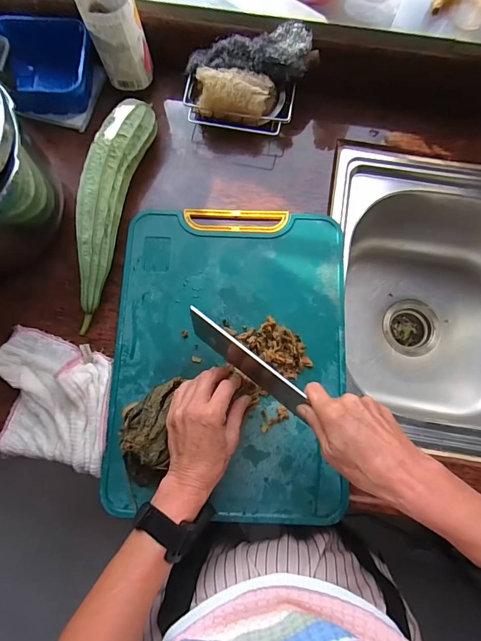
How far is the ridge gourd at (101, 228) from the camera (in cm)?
48.0
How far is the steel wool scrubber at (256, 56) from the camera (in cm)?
48.1
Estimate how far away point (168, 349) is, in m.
0.455
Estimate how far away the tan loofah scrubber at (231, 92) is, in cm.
50.0
